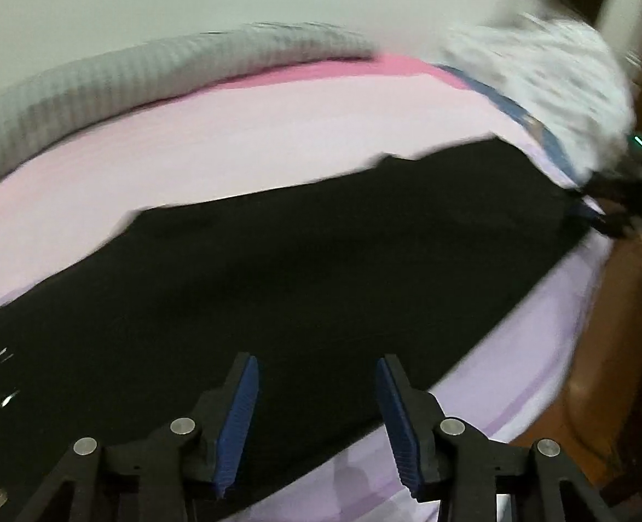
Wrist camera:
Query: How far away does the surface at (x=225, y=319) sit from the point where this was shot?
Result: 22.0 cm
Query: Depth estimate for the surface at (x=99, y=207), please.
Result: 27.3 cm
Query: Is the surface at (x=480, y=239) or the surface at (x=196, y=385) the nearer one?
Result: the surface at (x=196, y=385)
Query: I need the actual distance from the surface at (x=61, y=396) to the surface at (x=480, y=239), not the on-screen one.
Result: 37.5 cm
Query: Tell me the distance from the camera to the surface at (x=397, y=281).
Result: 26.0 cm
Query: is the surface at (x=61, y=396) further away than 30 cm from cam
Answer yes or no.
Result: no
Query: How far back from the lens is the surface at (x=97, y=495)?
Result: 4.7 cm
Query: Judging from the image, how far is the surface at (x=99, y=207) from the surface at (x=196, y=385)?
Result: 20.8 cm
